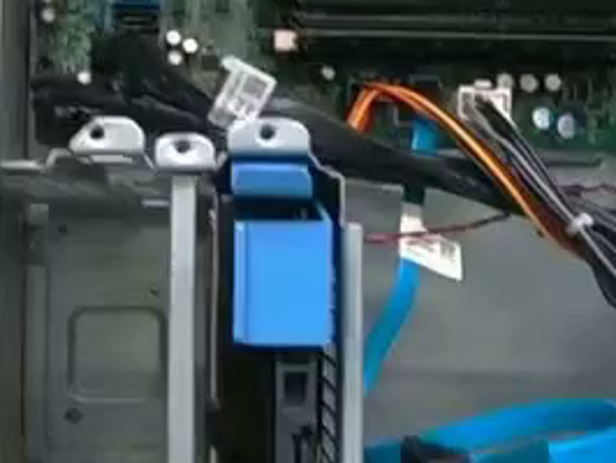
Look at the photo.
Depth estimate for point column 77, row 304, please.
=> 34.3 cm
Is point column 506, row 248 at a shallower depth than point column 390, row 174? Yes or no?
=> no
I'd like the distance from the camera to point column 47, row 420.
=> 34.0 cm
